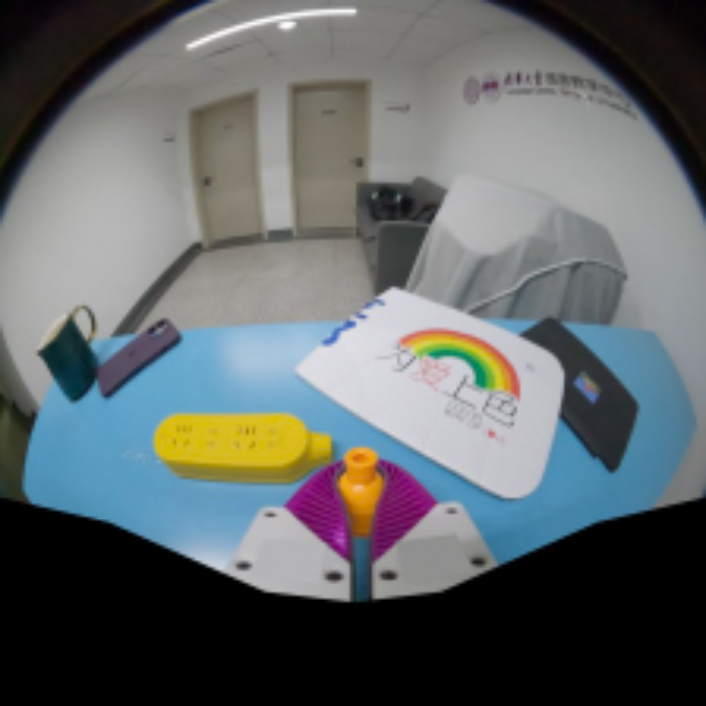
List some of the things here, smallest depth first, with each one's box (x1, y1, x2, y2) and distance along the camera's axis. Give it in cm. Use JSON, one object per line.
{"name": "yellow power strip", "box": [154, 413, 334, 482], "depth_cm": 20.2}
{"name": "white rainbow board", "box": [296, 290, 564, 498], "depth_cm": 27.5}
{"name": "purple smartphone", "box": [98, 318, 180, 397], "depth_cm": 34.9}
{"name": "gray sofa", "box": [356, 176, 448, 293], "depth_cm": 147.4}
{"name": "black bag", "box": [369, 186, 413, 221], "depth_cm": 218.0}
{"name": "beige door", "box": [293, 85, 369, 230], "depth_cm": 228.5}
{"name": "beige door", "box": [192, 95, 262, 243], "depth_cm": 232.7}

